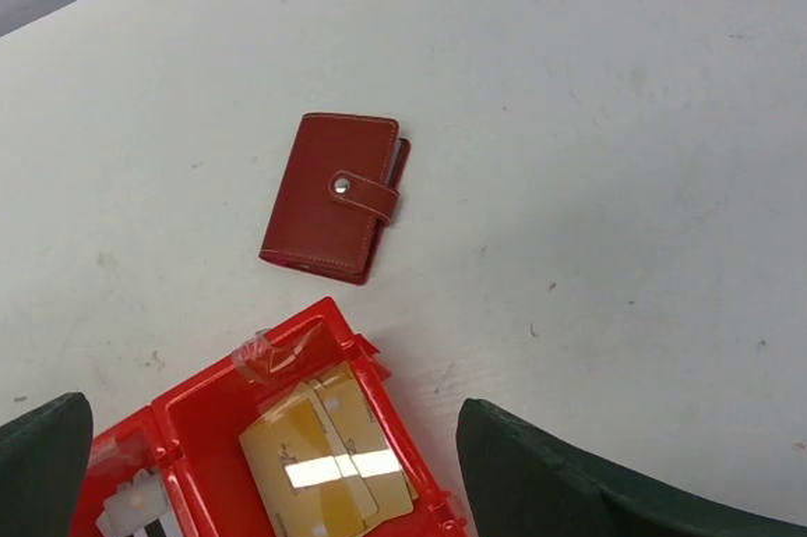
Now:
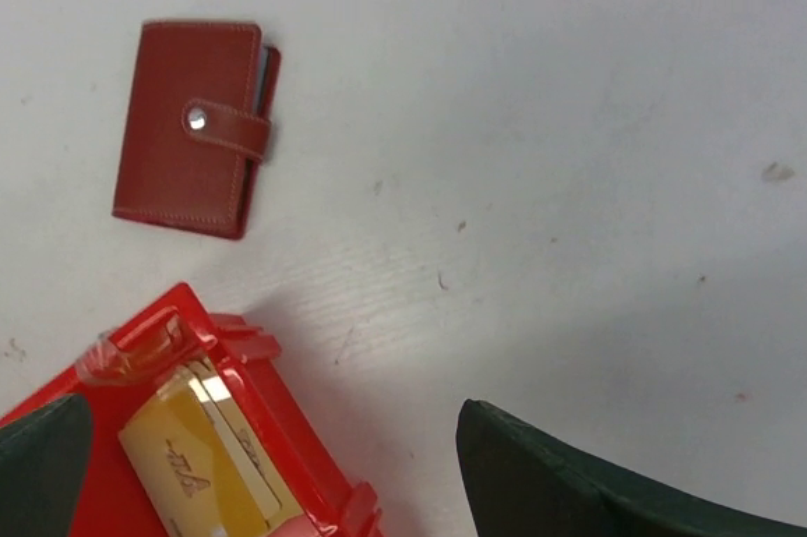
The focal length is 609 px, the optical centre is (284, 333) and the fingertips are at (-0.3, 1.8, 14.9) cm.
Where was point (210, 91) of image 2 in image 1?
[353, 166]
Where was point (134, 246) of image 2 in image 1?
[272, 283]
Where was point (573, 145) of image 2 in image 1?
[650, 228]
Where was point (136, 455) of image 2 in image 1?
[252, 456]
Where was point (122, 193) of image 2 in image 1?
[270, 238]
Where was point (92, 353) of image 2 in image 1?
[248, 347]
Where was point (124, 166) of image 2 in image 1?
[275, 218]
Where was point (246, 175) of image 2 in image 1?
[375, 232]
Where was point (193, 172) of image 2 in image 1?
[332, 226]
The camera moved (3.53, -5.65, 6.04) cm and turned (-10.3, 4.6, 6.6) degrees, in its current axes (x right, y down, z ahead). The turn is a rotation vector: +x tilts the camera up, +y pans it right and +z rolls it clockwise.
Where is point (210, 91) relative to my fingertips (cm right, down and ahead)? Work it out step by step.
In image 1: (353, 166)
Lens distortion: small
Without the rotation = (353, 166) rotated by (10.3, -4.6, -6.6) degrees = (279, 37)
Disparity in x = 279 - 210 = 69 px
Pixels from centre = 279 - 284 = -5 px
Depth = (focal length × move right - pixels from centre × move ahead) / disparity = (609 × 3.53 - (-5) × 6.04) / 69 = (2149.77 - (-30.2)) / 69 = 2179.97 / 69 = 31.6 cm
Right of the camera ≈ -3.9 cm
Down from the camera ≈ -12.7 cm
Offset = (right, down, depth) - fingertips = (-3.9, -12.7, 31.6) - (-0.3, 1.8, 14.9) = (-3.6, -14.5, 16.7) cm
Between the fingers? no
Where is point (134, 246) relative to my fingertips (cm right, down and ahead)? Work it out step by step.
In image 1: (272, 283)
Lens distortion: small
Without the rotation = (272, 283) rotated by (10.3, -4.6, -6.6) degrees = (209, 174)
Disparity in x = 209 - 134 = 75 px
Pixels from centre = 209 - 284 = -75 px
Depth = (focal length × move right - pixels from centre × move ahead) / disparity = (609 × 3.53 - (-75) × 6.04) / 75 = (2149.77 - (-453)) / 75 = 2602.77 / 75 = 34.7 cm
Right of the camera = (x - centre x) × depth / focal length = (134 - 284) × 34.7 / 609 = -8.5 cm
Down from the camera = (y - centre y) × depth / focal length = (246 - 333) × 34.7 / 609 = -5.0 cm
Offset = (right, down, depth) - fingertips = (-8.5, -5.0, 34.7) - (-0.3, 1.8, 14.9) = (-8.2, -6.8, 19.8) cm
Between the fingers? no
